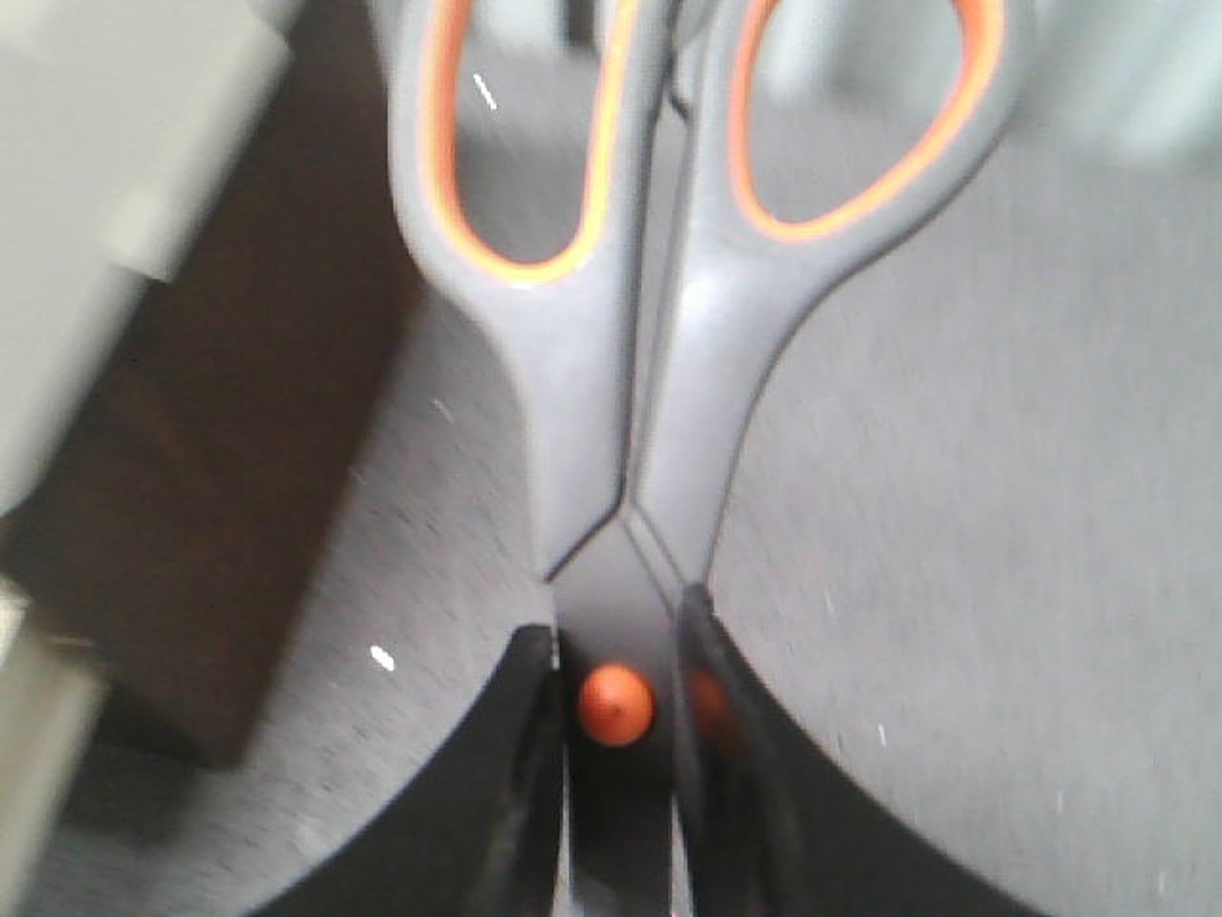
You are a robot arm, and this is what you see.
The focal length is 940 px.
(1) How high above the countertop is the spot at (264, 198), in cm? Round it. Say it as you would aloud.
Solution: nineteen centimetres
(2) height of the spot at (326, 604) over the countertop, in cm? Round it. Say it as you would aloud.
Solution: zero centimetres
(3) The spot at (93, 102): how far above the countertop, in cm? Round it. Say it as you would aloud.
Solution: twenty-five centimetres
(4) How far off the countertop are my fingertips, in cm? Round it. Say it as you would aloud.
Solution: twenty-nine centimetres
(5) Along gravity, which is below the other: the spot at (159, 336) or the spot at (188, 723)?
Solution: the spot at (188, 723)
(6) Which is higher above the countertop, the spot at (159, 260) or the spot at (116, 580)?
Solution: the spot at (159, 260)
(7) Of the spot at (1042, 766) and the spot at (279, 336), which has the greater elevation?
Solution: the spot at (279, 336)
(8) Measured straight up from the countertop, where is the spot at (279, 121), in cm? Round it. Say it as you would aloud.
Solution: twenty centimetres
